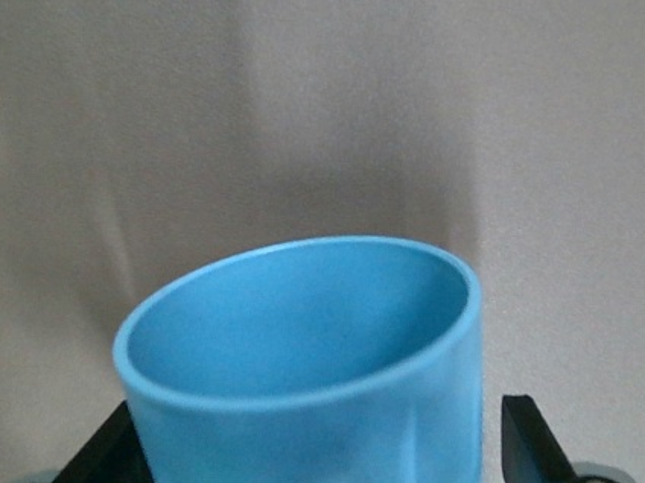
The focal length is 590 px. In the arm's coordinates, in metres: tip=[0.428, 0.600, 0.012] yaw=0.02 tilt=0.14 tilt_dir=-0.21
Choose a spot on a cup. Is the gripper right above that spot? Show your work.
Cup: at (305, 436)
Going straight down, the gripper lands at: (330, 409)
Offset right in the picture ~ -0.008 m
Offset up in the picture ~ 0.026 m (measured parallel to the ground, though from here the point appears below the landing spot)
Picture right, in the arm's axes = (cos(yaw), sin(yaw)) = (cos(0.02), sin(0.02)) = (1.000, 0.020)
Picture up, in the arm's axes = (-sin(yaw), cos(yaw)) = (-0.020, 1.000)
Move = offset right * picture right + offset up * picture up = -0.008 * (1.000, 0.020) + 0.026 * (-0.020, 1.000) = (-0.009, 0.026) m
Goal = tip + move = (0.428, 0.600) + (-0.009, 0.026) = (0.419, 0.626) m
Distance to move = sqrt((-0.009)**2 + 0.026**2) = 0.028 m
Lined up (within 0.02 m)? 0.028 >= 0.02, so no
